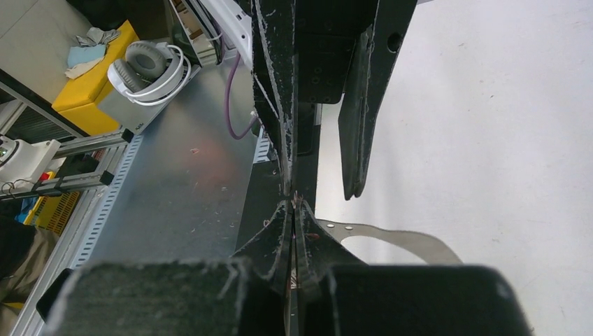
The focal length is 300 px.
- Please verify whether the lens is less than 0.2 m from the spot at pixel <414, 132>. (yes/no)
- no
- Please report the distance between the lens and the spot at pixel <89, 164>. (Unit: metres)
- 0.764 m
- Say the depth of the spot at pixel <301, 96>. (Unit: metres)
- 0.207 m
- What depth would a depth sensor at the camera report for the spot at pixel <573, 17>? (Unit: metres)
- 0.473 m
